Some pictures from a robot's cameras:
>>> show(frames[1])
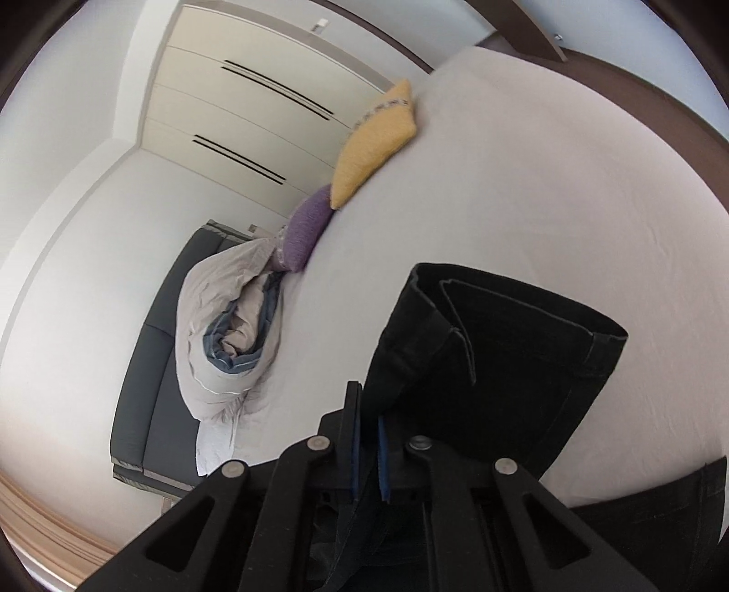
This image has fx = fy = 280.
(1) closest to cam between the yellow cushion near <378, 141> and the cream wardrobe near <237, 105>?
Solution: the yellow cushion
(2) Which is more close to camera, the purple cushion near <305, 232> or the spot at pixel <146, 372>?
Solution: the purple cushion near <305, 232>
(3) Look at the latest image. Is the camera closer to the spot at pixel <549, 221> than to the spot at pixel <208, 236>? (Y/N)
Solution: Y
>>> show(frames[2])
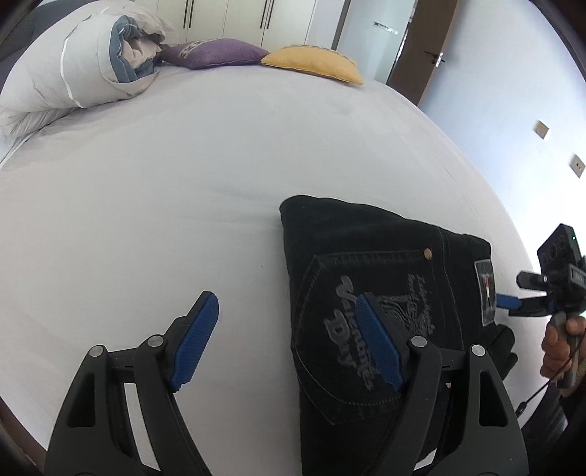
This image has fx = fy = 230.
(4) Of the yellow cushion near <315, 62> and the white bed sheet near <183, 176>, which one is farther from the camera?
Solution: the yellow cushion
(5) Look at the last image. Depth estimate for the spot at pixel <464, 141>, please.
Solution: approx. 148.5 centimeters
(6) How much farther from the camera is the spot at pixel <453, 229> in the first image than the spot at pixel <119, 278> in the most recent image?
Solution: 18.3 centimeters
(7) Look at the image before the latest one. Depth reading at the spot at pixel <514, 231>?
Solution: approx. 26.6 centimeters
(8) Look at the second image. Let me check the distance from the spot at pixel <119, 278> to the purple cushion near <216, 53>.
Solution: approx. 85.8 centimeters
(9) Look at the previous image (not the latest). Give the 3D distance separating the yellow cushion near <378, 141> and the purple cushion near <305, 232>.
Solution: approx. 40.4 centimeters
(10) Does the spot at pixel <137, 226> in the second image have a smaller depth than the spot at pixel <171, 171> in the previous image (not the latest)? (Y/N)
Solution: Y
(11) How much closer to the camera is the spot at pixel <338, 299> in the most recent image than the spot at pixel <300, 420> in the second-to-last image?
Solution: 39.1 centimeters
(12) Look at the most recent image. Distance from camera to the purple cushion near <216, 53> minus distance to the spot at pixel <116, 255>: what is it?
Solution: approx. 41.6 centimeters
